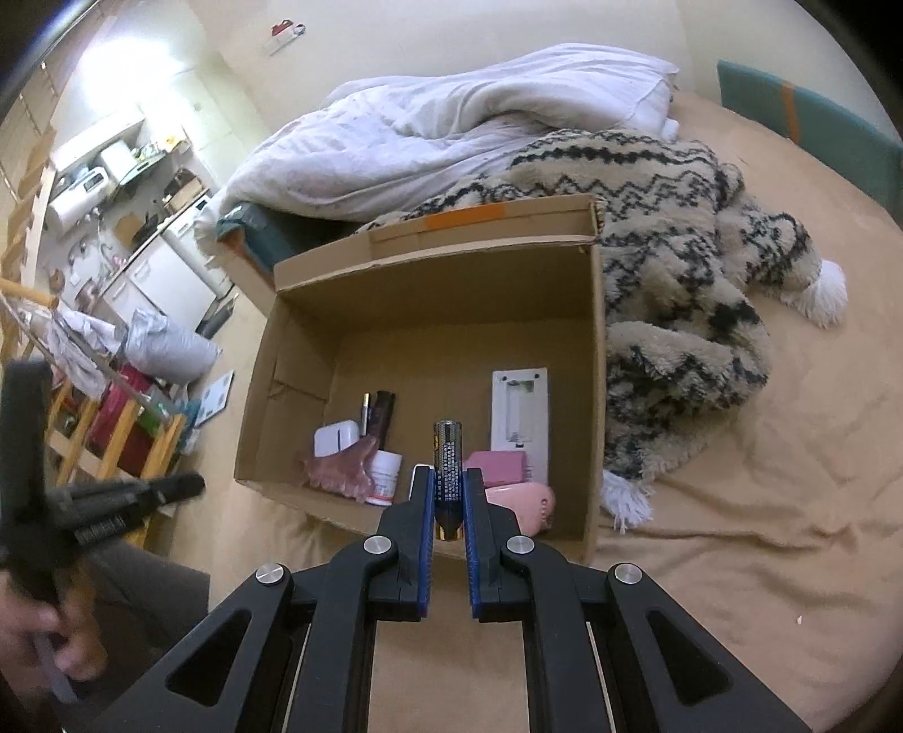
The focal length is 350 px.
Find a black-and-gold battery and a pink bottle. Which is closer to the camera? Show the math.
Black-and-gold battery: at (447, 451), depth ≈ 12.3 cm
Pink bottle: at (497, 468), depth ≈ 23.9 cm
Comparison: 12.3 < 23.9
Answer: black-and-gold battery
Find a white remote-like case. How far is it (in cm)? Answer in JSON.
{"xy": [520, 412], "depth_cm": 26.3}
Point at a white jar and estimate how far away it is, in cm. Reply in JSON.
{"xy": [387, 474], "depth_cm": 29.3}
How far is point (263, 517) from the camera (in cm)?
33.5
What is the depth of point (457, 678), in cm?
19.0
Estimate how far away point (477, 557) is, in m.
0.07
